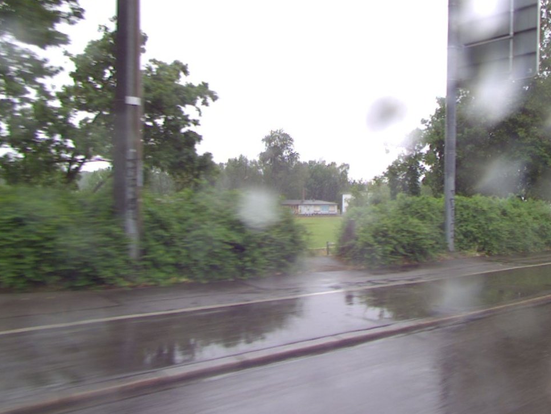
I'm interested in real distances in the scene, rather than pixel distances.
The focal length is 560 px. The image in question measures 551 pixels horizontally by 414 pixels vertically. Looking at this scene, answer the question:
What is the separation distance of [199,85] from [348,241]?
7253 mm

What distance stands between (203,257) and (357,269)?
3688mm

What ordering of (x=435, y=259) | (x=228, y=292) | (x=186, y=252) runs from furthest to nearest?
1. (x=435, y=259)
2. (x=186, y=252)
3. (x=228, y=292)

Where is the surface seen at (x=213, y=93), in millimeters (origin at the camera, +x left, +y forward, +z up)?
(2021, 18714, 3619)

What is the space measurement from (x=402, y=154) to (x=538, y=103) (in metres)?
5.97

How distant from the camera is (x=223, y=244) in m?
9.94

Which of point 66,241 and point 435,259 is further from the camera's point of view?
point 435,259

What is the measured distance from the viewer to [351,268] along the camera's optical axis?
12115mm

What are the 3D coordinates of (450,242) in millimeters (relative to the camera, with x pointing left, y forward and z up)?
(-4735, 15034, -927)

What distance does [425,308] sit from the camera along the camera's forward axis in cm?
1538

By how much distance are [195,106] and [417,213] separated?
28.3 ft

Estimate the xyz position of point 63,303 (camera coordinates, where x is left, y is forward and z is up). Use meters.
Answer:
(2.78, 7.60, -1.22)

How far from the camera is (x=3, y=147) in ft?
46.9

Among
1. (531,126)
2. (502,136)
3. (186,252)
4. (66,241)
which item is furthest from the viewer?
(531,126)

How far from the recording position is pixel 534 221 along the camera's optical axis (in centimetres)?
1746

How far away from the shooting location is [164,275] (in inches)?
374

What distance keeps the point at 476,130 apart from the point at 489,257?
11.2 metres

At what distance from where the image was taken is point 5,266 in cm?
769

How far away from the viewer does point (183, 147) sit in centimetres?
1606

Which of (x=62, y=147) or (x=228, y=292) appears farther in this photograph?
(x=62, y=147)

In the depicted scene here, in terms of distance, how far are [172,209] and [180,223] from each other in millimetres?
413

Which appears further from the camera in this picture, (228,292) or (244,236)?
(244,236)

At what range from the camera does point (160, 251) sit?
9.61 m
